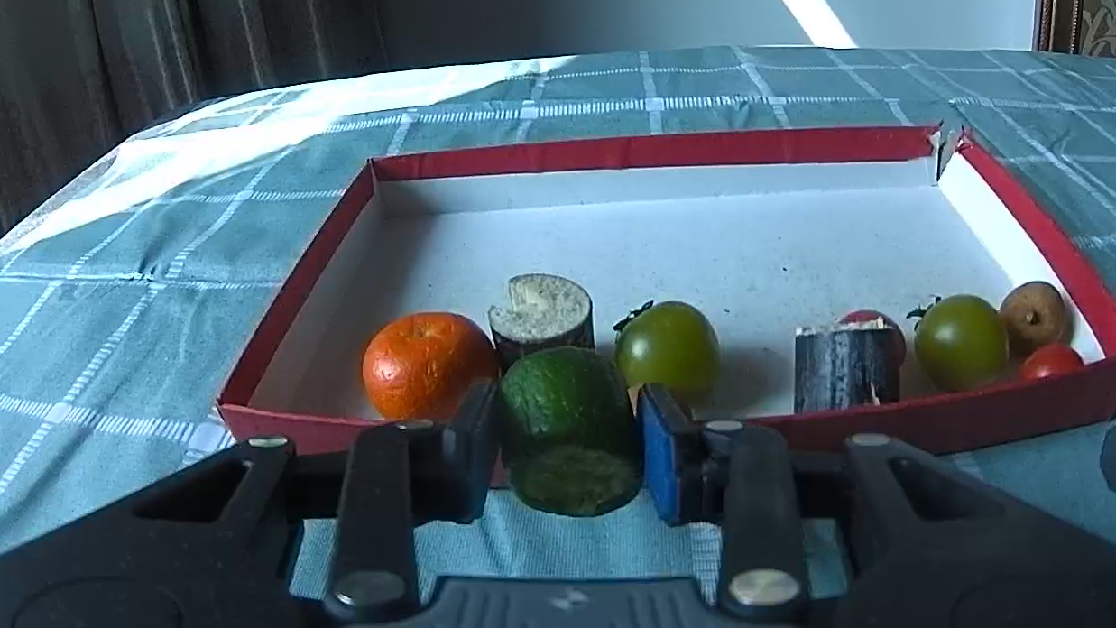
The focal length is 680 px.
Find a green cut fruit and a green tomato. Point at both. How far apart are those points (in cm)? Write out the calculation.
Green cut fruit: pixel (569, 448), depth ~ 12.7 cm
Green tomato: pixel (960, 343), depth ~ 19.6 cm
Difference across the image ~ 13.1 cm
Depth difference = 19.6 - 12.7 = 6.9 cm
Straight-line distance = sqrt(difference across the image**2 + depth difference**2) = sqrt(13.1**2 + 6.9**2) = 14.8 cm
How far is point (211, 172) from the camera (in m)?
0.454
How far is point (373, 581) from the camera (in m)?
0.061
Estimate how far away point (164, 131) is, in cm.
56.2
